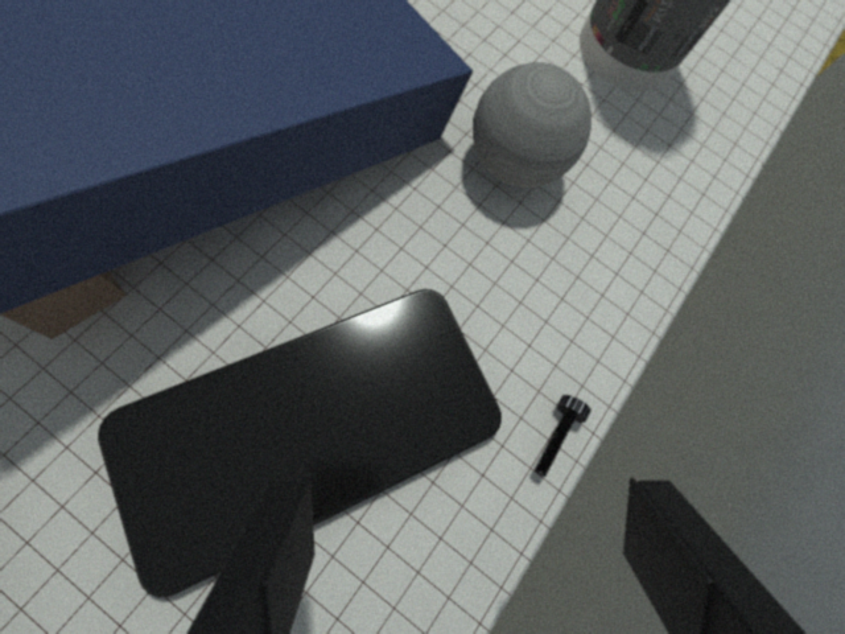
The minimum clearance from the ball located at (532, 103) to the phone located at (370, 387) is 6.6 cm.
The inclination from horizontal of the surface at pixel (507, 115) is 49 degrees.
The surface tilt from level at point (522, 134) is 51 degrees.
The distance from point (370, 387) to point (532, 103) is 14.3 cm.
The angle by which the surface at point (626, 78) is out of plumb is 0 degrees.
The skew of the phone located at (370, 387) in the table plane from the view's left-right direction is 25 degrees.
